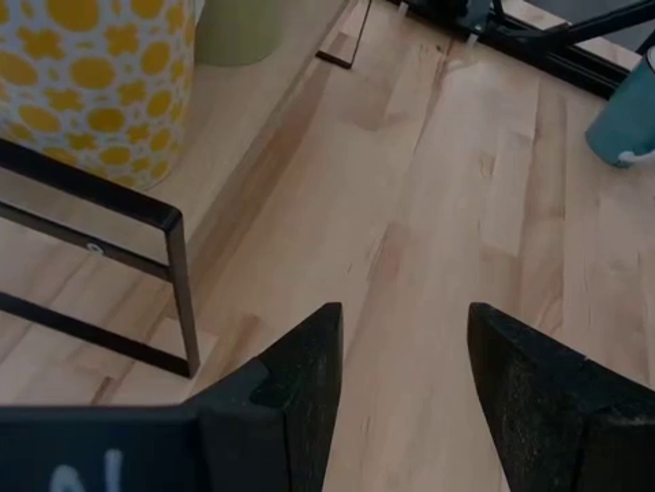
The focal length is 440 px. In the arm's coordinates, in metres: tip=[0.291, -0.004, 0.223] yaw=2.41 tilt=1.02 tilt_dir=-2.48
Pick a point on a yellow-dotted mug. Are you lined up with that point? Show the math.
Yellow-dotted mug: pixel (71, 67)
Where the gripper would land, going straight down: (290, 483)
Gap right in the picture ≈ -0.108 m
Gap up in the picture ≈ 0.078 m
Picture right, in the arm's axes = (cos(yaw), sin(yaw)) = (cos(2.41), sin(2.41)) = (-0.744, 0.668)
Picture up, in the arm's axes = (-sin(yaw), cos(yaw)) = (-0.668, -0.744)
Move = gap right × picture right + gap up × picture up = -0.108 × (-0.744, 0.668) + 0.078 × (-0.668, -0.744) = (0.028, -0.130) m
New position = tip + move = (0.291, -0.004) + (0.028, -0.130) = (0.319, -0.134) m
Distance to move = √(0.028² + (-0.130)²) = 0.133 m
Lined up (within 0.02 m)? 0.133 ≥ 0.02, so no
